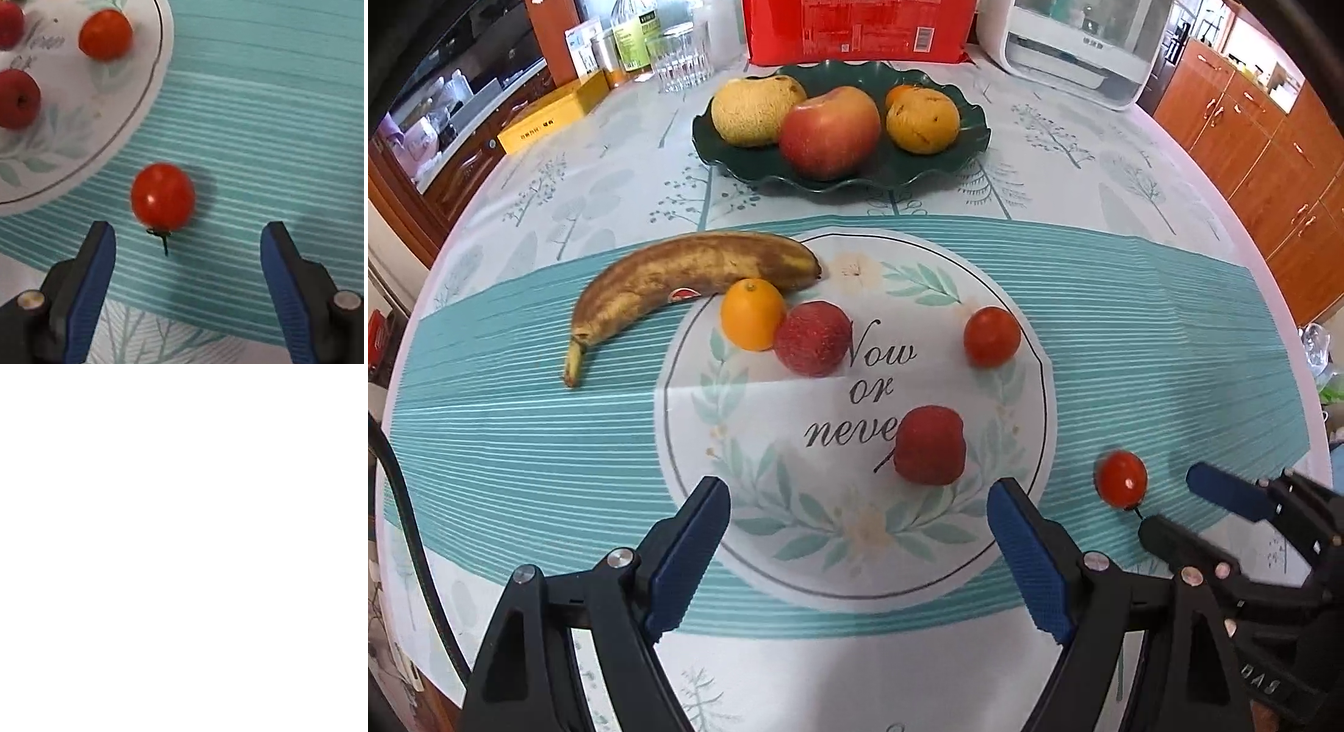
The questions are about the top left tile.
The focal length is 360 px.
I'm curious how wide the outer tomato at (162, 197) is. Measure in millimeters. 26
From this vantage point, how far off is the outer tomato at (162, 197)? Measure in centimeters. 13.9
